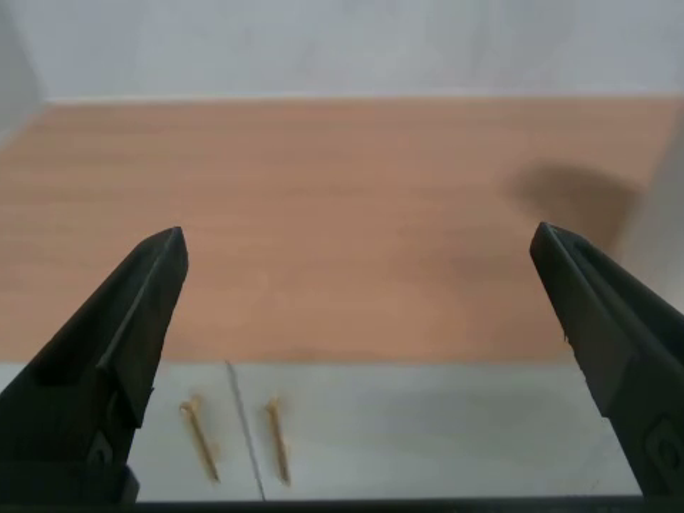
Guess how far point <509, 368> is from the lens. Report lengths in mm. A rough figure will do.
419
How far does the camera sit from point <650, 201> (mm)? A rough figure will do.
422
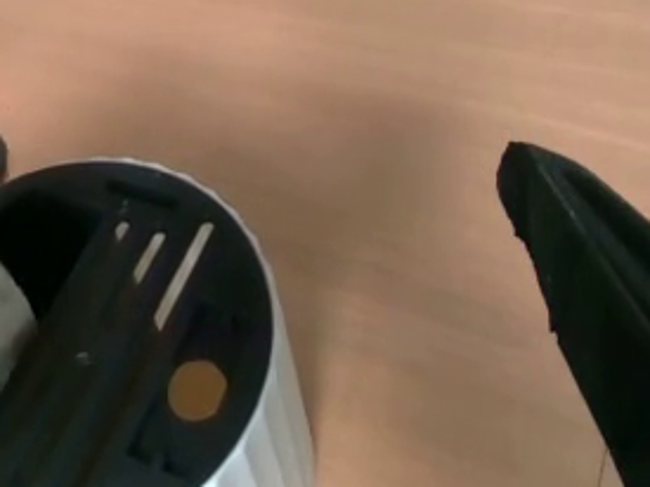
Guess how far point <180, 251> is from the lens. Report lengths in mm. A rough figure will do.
285
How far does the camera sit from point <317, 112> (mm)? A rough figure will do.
591
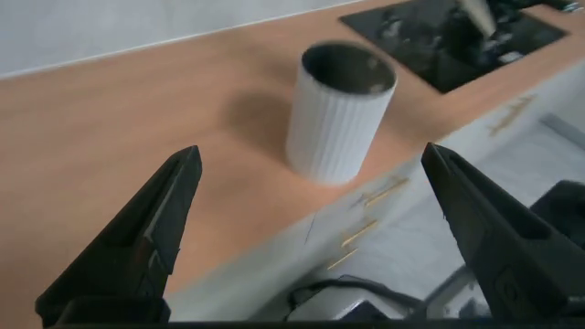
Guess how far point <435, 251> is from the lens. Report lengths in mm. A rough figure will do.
1394
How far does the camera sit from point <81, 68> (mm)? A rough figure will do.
667
